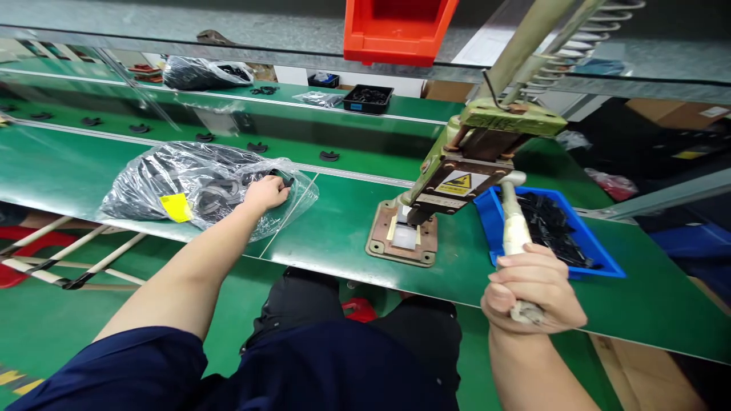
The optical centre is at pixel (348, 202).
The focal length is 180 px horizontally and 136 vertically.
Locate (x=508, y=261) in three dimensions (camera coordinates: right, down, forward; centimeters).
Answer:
(18.5, 9.0, 21.1)

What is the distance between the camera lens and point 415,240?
431mm

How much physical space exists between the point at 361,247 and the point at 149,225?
604 millimetres

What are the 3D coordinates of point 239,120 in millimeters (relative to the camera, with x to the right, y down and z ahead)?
(-1240, -1274, 2083)

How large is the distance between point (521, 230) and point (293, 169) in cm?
51.7

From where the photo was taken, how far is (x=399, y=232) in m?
0.440

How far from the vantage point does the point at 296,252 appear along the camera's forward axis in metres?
0.446

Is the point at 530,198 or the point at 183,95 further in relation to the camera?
the point at 183,95

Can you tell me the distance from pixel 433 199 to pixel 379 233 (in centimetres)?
20.0

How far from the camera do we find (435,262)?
0.458 meters

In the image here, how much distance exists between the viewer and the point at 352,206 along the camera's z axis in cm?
56.3

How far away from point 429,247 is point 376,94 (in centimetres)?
127.7

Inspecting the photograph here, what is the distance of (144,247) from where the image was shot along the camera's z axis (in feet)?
3.806

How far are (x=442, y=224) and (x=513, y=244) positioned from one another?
33.6cm

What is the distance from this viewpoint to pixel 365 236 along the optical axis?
496 mm

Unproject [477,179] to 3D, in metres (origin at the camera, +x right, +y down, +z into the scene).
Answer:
(0.170, -0.043, 0.241)

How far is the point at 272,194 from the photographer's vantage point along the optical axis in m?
0.457

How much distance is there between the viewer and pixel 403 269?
1.437 feet

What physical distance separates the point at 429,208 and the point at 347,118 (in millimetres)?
1089
